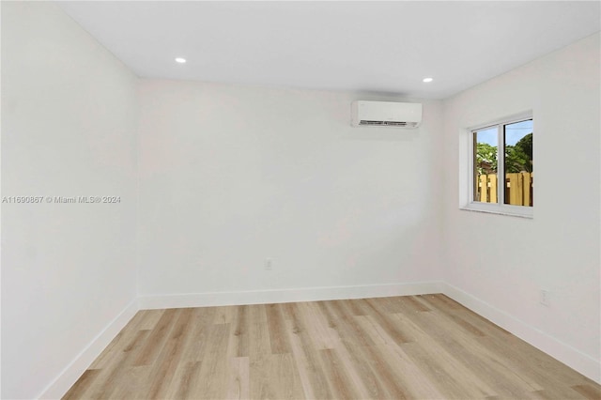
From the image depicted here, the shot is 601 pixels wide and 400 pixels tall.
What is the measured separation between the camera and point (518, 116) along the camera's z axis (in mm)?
2643

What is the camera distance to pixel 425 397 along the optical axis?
1.75 meters

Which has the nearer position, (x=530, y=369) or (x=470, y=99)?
(x=530, y=369)

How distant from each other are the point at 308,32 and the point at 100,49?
63.5 inches

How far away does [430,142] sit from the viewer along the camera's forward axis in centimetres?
348

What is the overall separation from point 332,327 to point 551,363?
165cm

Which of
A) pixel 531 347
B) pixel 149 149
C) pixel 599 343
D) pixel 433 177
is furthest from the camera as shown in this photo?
pixel 433 177

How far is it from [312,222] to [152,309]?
6.37 ft

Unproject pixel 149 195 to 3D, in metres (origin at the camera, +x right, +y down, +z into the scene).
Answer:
(-1.58, -0.04, 2.97)

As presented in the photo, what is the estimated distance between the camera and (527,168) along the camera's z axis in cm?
259

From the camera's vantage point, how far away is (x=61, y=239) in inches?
69.9

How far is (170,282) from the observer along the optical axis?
303cm

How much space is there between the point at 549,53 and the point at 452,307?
250cm

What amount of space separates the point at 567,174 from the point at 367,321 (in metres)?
2.02

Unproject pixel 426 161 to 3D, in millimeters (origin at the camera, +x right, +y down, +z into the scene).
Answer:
(1550, -478, 3475)

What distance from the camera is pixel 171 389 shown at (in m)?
1.81

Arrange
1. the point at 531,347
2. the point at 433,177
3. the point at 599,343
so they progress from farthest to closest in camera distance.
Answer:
the point at 433,177 → the point at 531,347 → the point at 599,343

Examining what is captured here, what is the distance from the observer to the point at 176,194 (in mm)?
3008

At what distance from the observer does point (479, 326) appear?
266 cm

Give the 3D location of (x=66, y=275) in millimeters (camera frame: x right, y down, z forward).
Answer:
(-1503, 485, 1816)

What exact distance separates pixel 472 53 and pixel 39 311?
11.3 ft

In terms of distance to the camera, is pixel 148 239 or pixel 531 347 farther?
pixel 148 239

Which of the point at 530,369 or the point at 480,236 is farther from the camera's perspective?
the point at 480,236
